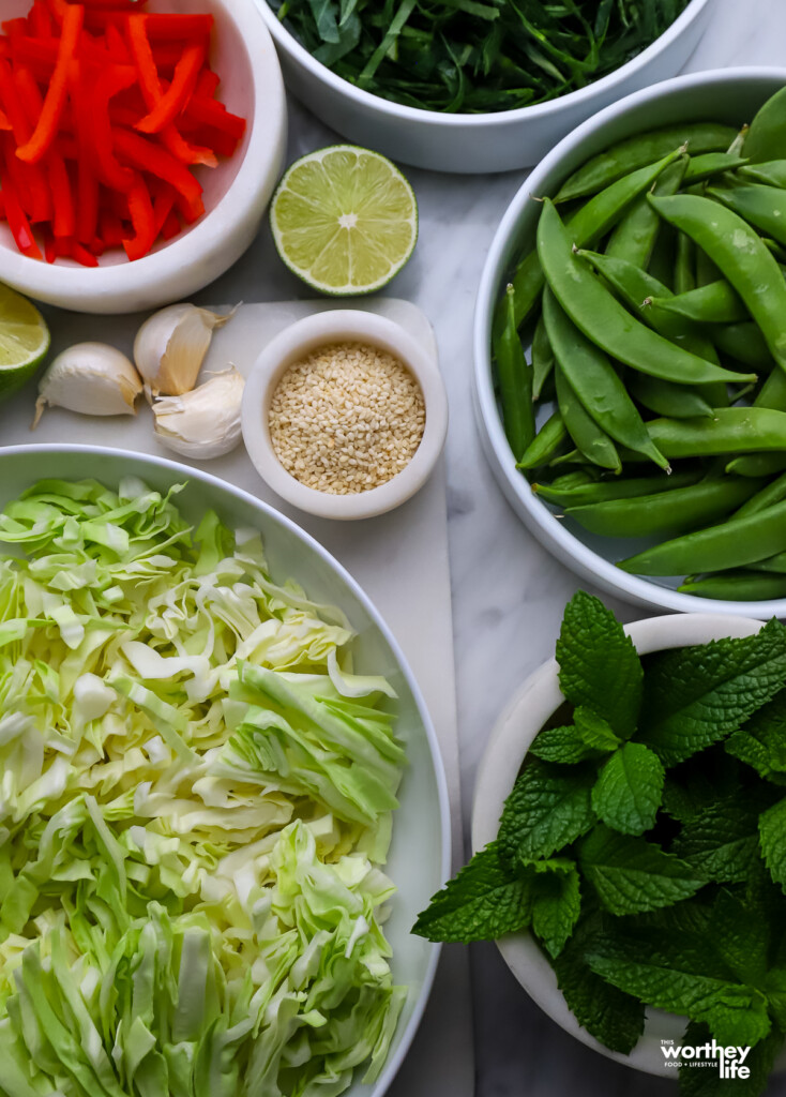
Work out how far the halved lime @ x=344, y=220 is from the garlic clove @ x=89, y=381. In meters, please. around 0.102 meters
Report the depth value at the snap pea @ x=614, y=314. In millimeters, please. around 461 millimeters
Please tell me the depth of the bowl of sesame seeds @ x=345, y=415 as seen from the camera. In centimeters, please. around 47.4 centimeters
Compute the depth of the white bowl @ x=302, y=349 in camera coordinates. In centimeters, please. around 48.3 centimeters
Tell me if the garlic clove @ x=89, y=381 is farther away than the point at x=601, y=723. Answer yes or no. yes
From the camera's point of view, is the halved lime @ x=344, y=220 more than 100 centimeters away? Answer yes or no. no
